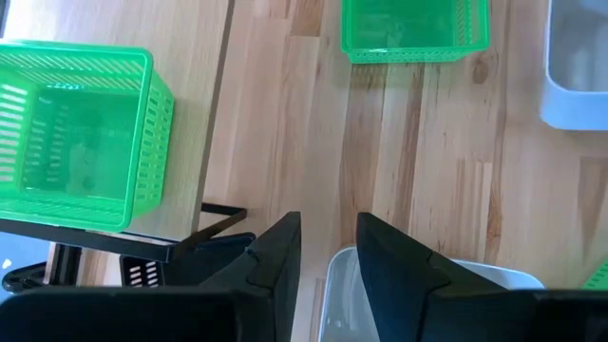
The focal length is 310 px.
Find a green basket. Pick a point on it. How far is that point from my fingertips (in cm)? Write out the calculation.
Where the fingertips would meet: pixel (334, 227), depth ≈ 11.0 cm
Green basket: pixel (87, 98), depth ≈ 24.8 cm
Ahead = object depth - fingertip depth = 24.8 - 11.0 = 13.8 cm
Right of the fingertips ≈ -18.8 cm
Down from the fingertips ≈ -8.1 cm
Straight-line distance = √(ahead² + right² + down²) = √(13.8² + (-18.8)² + (-8.1)²) = 24.7 cm
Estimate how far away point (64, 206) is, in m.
0.215
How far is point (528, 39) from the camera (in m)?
0.366
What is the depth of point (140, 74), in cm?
21.4
